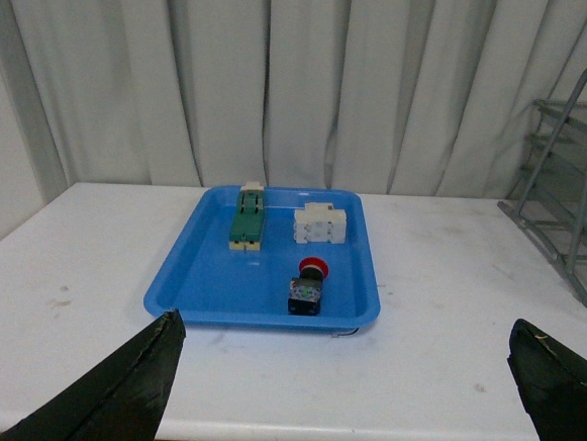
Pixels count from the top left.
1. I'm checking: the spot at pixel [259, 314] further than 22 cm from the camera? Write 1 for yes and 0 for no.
1
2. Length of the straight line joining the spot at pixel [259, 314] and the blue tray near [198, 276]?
They're about 13.4 cm apart.
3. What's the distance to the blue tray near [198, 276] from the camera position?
The blue tray near [198, 276] sits about 52.9 cm away.
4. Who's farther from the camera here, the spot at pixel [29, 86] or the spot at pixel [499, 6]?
That would be the spot at pixel [29, 86].
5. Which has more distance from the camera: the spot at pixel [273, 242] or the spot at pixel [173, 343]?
The spot at pixel [273, 242].
